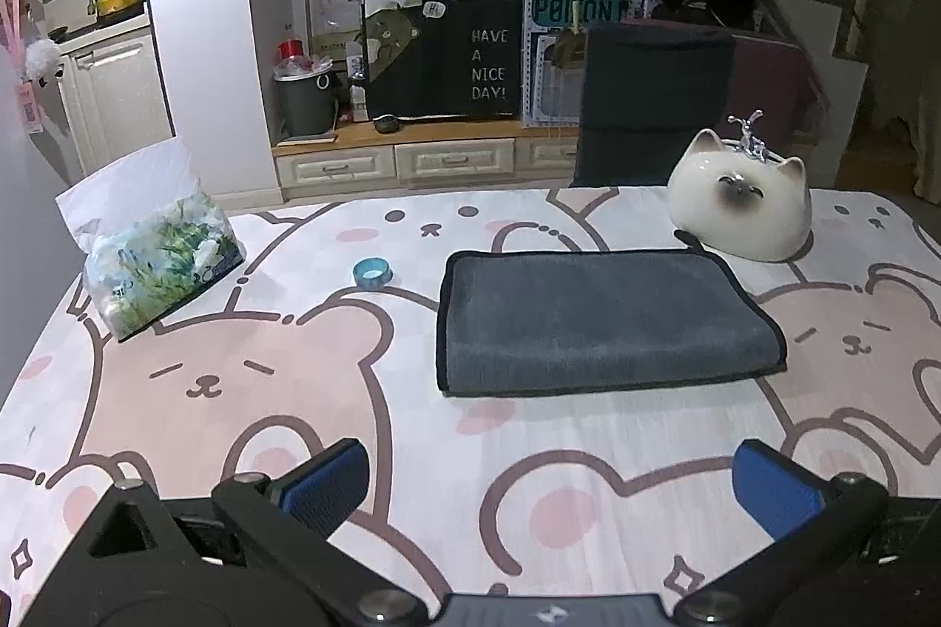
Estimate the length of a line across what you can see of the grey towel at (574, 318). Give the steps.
Physical span ≈ 29.4 cm
Opposite edges: (436, 329), (757, 304)
Span in pixels = √((757 − 436)² + (329 − 304)²) = 322 px
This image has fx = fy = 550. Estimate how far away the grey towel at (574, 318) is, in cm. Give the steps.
Depth = focal length × physical span / span in pixels = 550 × 29.4 / 322 = 50.2 cm
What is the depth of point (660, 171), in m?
1.36
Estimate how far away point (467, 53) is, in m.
1.92
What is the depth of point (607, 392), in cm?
43.7
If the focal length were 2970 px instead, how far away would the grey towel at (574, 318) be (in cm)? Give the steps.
Depth = focal length × physical span / span in pixels = 2970 × 29.4 / 322 = 271.2 cm
